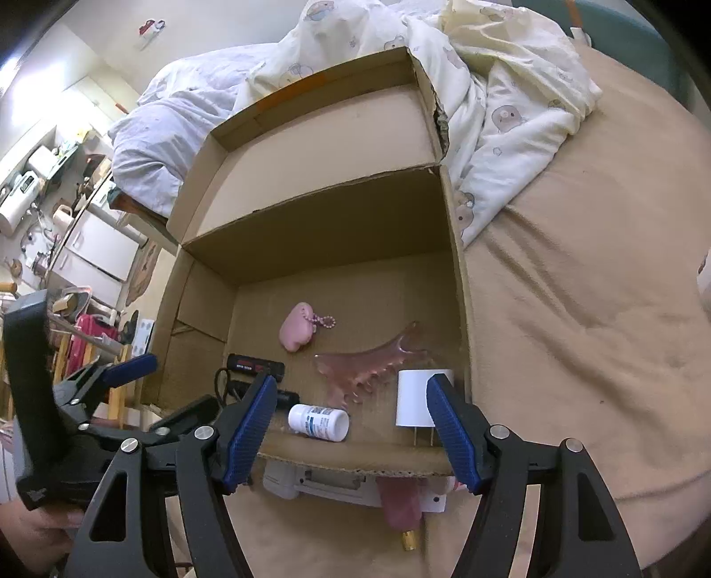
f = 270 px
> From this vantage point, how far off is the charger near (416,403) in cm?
18.1 cm
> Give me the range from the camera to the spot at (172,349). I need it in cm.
24.1 cm
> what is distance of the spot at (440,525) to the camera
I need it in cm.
14.8 cm
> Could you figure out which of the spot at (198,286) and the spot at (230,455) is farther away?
the spot at (198,286)
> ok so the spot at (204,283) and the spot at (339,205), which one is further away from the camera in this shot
the spot at (204,283)
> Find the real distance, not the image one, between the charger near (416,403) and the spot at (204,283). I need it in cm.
26.6 cm
